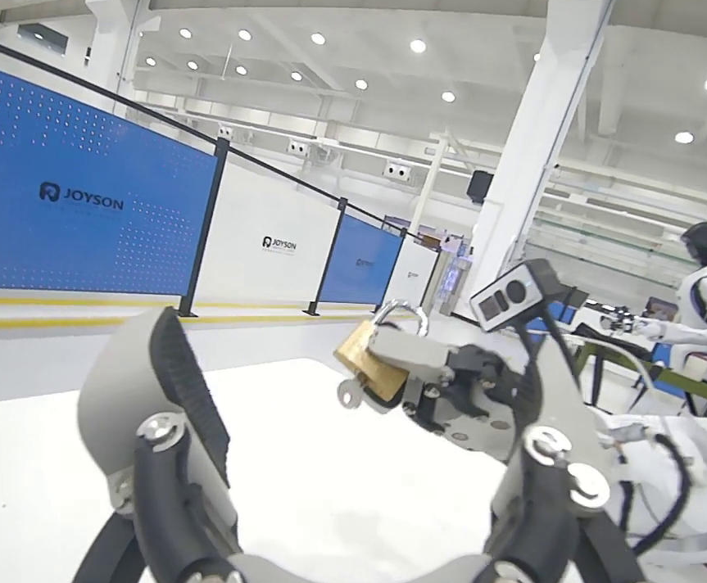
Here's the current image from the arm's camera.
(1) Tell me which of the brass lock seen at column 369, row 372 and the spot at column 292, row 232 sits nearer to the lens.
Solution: brass lock seen at column 369, row 372
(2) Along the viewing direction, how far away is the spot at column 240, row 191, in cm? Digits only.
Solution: 276.5
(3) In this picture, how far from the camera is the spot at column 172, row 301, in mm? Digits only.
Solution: 2590
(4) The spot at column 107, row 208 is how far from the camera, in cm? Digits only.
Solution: 210.5
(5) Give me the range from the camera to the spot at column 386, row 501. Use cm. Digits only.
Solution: 43.3
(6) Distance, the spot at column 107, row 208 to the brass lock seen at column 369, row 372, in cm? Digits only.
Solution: 232.0
